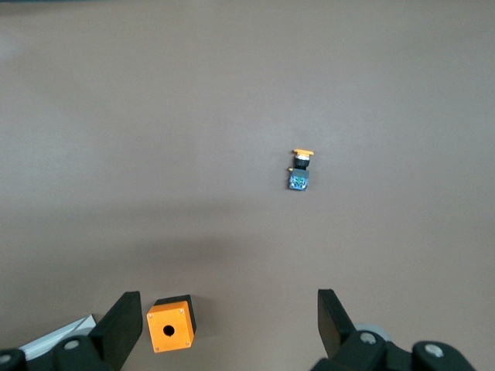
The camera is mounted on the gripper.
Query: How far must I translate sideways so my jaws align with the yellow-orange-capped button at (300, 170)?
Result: right 11.1 cm
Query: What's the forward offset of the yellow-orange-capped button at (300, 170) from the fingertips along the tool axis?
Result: 41.0 cm
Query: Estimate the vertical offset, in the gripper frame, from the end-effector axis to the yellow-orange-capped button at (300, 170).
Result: up 4.3 cm
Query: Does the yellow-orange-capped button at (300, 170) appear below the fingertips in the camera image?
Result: no
